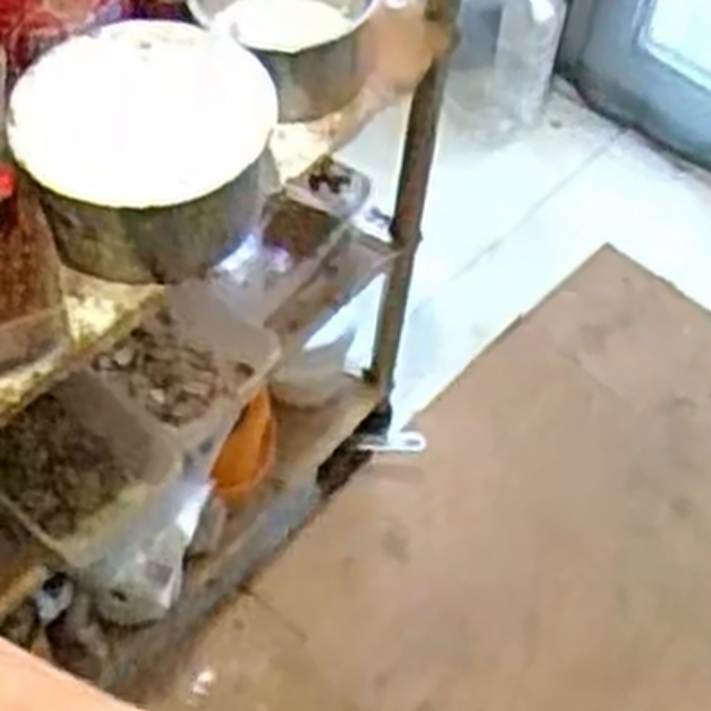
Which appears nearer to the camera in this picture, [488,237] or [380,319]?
[380,319]

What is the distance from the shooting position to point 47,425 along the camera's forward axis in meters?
1.308

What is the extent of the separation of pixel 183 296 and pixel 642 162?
0.931 m

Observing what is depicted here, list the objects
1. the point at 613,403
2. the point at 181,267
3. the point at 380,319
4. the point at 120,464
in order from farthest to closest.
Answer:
the point at 613,403 > the point at 380,319 > the point at 120,464 > the point at 181,267

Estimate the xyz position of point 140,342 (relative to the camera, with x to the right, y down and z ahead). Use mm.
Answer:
(-207, -12, 1321)

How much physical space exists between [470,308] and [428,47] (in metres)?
0.755

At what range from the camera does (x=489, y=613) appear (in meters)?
1.685

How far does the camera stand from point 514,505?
1796 millimetres

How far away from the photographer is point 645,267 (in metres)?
1.959

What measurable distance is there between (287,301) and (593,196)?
78.6cm

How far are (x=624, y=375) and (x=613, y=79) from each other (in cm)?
45.9

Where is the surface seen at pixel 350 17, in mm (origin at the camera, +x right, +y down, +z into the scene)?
(-5, -275, 1136)

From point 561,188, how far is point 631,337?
0.254 meters

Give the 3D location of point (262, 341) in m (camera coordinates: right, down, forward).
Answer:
(-0.088, -0.013, 1.298)

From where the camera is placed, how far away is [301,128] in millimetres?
1109

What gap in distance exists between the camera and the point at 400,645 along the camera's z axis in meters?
1.645

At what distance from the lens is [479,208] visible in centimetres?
197.0

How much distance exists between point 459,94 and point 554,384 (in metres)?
0.501

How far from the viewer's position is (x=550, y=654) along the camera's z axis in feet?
5.346

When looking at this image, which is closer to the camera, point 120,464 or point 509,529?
point 120,464

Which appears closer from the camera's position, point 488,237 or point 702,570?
point 702,570

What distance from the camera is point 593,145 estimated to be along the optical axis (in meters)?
2.045

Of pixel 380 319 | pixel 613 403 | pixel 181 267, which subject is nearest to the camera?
pixel 181 267
